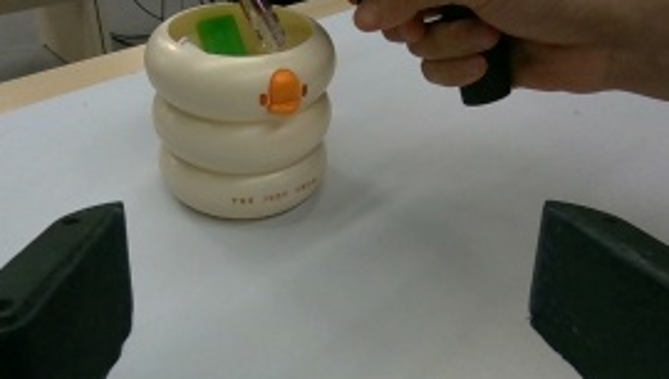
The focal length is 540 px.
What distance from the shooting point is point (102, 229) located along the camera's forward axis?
0.08m

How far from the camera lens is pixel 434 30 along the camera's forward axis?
0.832 ft

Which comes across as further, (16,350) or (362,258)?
(362,258)

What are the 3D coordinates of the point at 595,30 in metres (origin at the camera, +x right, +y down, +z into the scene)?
(0.109, -0.067, 0.235)

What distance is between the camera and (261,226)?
306 mm

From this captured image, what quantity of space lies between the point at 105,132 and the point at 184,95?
0.15m

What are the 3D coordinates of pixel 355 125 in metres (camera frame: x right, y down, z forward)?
(0.015, -0.048, 0.406)

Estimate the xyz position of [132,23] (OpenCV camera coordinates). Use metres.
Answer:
(-0.823, -0.677, 2.118)

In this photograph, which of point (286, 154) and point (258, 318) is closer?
point (258, 318)

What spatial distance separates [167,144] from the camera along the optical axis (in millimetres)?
285

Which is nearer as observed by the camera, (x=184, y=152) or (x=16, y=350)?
(x=16, y=350)

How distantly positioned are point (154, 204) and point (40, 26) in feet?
6.92

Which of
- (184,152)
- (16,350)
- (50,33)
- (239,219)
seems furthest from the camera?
(50,33)

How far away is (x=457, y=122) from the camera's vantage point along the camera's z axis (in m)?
0.42

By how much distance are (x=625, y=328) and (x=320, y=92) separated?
218mm

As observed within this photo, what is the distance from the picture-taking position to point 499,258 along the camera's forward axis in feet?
0.99

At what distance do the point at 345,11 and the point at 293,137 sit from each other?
1.370 ft

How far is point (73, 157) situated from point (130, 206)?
7.1 centimetres

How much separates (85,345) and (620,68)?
24.7cm

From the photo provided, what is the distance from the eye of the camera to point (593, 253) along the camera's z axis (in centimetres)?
8.5

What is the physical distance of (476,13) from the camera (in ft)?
0.79

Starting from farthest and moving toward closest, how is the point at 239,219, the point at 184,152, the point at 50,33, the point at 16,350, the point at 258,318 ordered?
1. the point at 50,33
2. the point at 239,219
3. the point at 184,152
4. the point at 258,318
5. the point at 16,350

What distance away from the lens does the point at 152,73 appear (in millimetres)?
263
